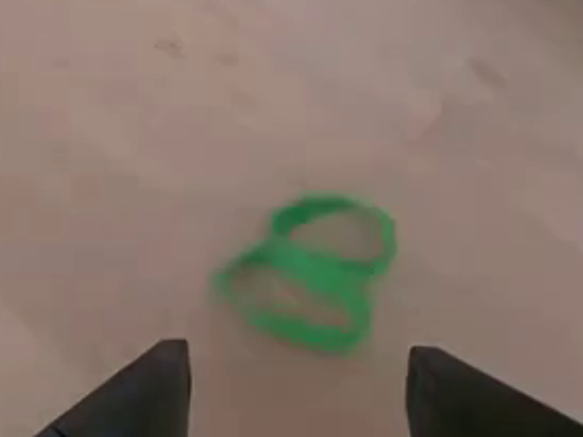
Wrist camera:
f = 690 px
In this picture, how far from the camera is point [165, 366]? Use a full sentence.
The distance from the camera to point [165, 366] is 90 mm.
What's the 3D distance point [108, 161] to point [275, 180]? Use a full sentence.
The 3D distance between point [108, 161] and point [275, 180] comes to 43 mm.
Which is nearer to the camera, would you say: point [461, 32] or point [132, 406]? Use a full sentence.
Looking at point [461, 32] and point [132, 406], what sits nearer the lens is point [132, 406].
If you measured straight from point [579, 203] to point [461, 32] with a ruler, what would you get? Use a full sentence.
Point [579, 203] and point [461, 32] are 52 mm apart.
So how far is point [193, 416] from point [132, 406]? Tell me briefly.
Straight-line distance, point [193, 416] to point [132, 406]: 95 mm.
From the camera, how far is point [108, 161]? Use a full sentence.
The camera depth at point [108, 161] is 174 mm.
